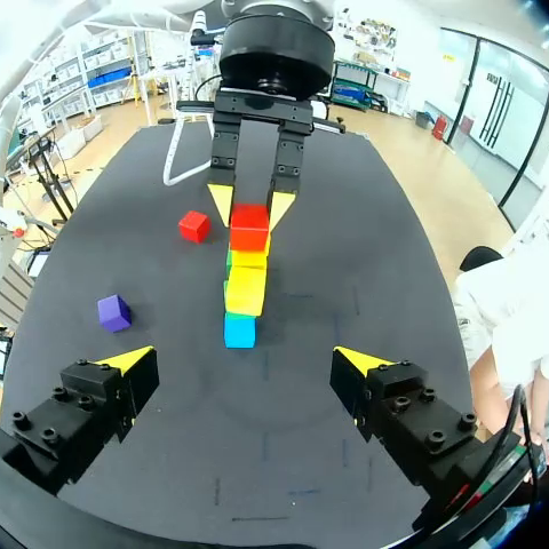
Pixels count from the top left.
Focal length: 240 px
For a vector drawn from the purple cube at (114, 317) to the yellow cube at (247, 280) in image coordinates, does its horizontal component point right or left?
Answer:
right
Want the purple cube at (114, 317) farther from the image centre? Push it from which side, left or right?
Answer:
right
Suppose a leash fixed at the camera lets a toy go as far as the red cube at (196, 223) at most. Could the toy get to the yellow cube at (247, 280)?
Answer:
yes
